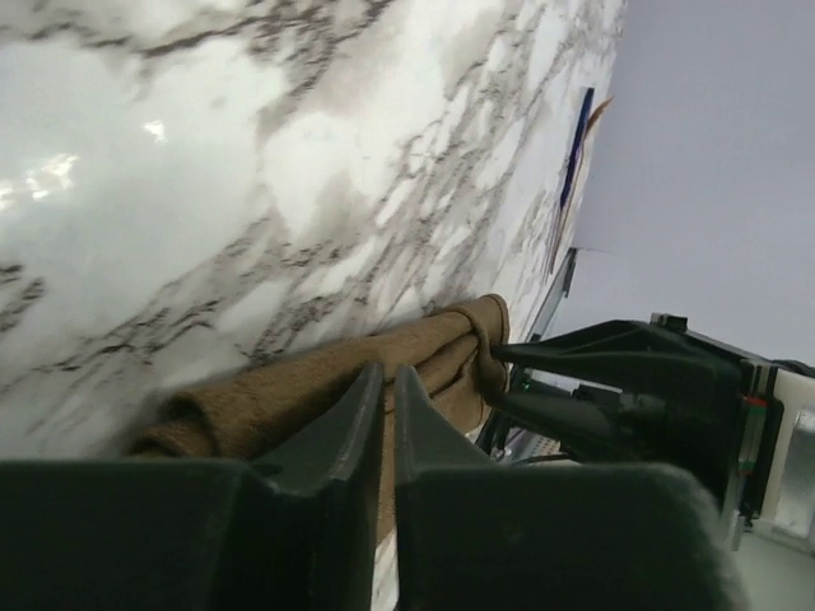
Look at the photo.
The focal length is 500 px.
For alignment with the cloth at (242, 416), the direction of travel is left.
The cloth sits 0.10 m from the camera.
